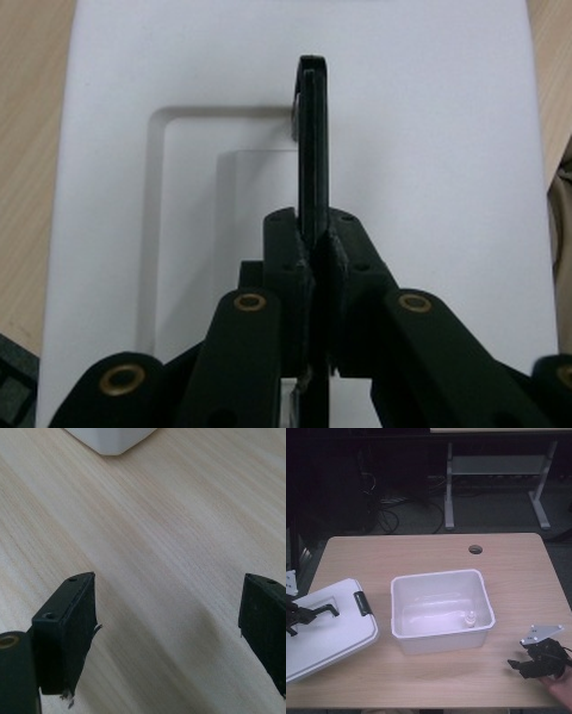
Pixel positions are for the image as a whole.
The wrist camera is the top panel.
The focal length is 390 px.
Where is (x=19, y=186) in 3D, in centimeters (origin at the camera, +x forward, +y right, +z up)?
(30.7, -21.8, 2.3)

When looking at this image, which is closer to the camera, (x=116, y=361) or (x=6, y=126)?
(x=116, y=361)

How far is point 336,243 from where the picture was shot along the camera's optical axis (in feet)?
0.302

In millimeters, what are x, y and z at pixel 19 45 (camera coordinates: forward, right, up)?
(334, -238, 150)

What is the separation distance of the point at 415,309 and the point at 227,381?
3.7 centimetres

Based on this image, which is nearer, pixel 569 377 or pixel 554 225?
pixel 569 377

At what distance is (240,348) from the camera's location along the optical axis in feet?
0.203

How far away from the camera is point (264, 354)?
0.200 ft

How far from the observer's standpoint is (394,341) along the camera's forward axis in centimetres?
6.9

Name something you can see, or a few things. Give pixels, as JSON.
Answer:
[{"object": "lid", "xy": [431, 134]}]

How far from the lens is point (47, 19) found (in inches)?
13.32

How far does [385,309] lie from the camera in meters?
0.074

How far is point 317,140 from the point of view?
10.6 centimetres

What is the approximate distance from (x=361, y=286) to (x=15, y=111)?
360 millimetres

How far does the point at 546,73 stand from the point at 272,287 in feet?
1.097

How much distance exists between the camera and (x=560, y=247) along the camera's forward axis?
39.3 cm

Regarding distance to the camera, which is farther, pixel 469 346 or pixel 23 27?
pixel 23 27

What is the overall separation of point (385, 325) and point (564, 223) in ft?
1.349
